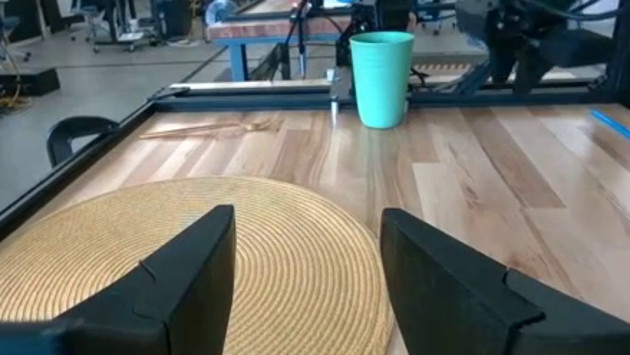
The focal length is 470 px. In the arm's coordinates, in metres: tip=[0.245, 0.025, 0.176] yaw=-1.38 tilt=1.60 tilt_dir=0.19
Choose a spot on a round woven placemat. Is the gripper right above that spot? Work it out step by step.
Round woven placemat: pixel (310, 319)
Where the gripper would land: below the image
Offset right in the image ≈ 0.004 m
Offset up in the image ≈ 0.172 m
Image right, in the arm's axes = (cos(yaw), sin(yaw)) = (cos(-1.38), sin(-1.38)) = (0.190, -0.982)
Image up, in the arm's axes = (-sin(yaw), cos(yaw)) = (0.982, 0.190)
Move = offset right × image right + offset up × image up = 0.004 × (0.190, -0.982) + 0.172 × (0.982, 0.190) = (0.170, 0.029) m
Goal = tip + move = (0.245, 0.025) + (0.170, 0.029) = (0.415, 0.054) m
Length of the move = √(0.170² + 0.029²) = 0.172 m
Lined up (within 0.02 m)? 0.172 ≥ 0.02, so no
